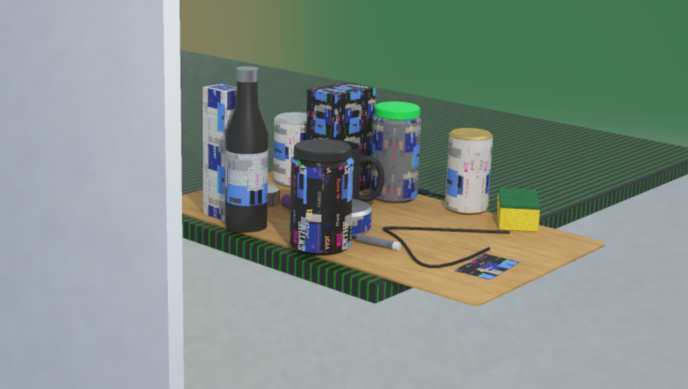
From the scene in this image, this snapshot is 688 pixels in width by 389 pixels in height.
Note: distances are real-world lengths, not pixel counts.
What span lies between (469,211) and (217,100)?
41.6 centimetres

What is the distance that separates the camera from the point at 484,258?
1.581m

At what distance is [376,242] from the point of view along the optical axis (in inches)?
63.55

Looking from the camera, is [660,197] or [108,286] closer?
[108,286]

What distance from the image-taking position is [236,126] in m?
1.628

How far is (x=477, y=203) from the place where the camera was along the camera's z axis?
1.767m

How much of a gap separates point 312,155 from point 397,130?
0.909 feet

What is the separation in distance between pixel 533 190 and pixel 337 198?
364 millimetres

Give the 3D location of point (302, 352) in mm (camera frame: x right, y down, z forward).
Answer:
(-127, 481, 3546)

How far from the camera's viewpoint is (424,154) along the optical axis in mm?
2135

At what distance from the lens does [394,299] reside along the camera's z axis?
399.1cm

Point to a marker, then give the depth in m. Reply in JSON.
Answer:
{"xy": [376, 241], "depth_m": 1.614}

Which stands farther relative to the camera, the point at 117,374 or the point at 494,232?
the point at 494,232

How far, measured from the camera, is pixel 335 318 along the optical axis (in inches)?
150.30

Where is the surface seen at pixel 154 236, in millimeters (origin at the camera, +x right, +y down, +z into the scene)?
(-194, 43, 1194)

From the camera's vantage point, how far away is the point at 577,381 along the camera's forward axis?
340.9 centimetres

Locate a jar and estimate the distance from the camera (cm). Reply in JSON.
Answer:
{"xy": [321, 197], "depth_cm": 154.8}

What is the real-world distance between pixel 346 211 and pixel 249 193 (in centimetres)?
15.8
